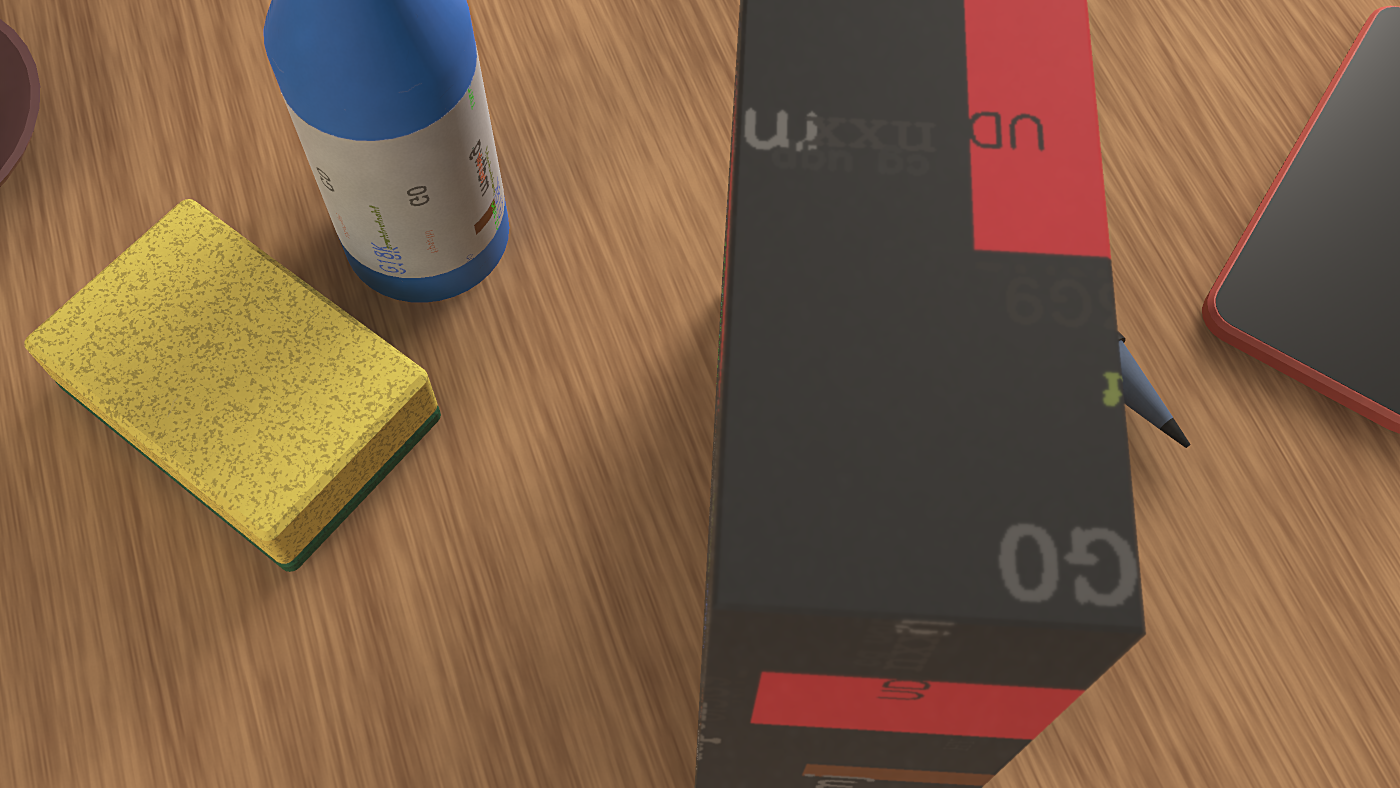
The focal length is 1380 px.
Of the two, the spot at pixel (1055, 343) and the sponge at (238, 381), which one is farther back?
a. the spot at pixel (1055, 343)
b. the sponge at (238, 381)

b. the sponge at (238, 381)

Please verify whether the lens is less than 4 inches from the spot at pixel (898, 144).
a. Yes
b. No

b. No

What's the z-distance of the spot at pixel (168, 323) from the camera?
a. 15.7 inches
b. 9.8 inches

a. 15.7 inches

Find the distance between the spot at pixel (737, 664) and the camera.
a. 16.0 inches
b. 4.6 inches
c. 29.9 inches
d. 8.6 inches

d. 8.6 inches

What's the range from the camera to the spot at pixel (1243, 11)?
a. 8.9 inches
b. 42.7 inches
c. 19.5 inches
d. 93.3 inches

c. 19.5 inches

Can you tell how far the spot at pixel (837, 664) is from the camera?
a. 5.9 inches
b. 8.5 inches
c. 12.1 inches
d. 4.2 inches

b. 8.5 inches

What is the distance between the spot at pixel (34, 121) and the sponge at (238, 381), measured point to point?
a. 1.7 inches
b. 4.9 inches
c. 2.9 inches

b. 4.9 inches

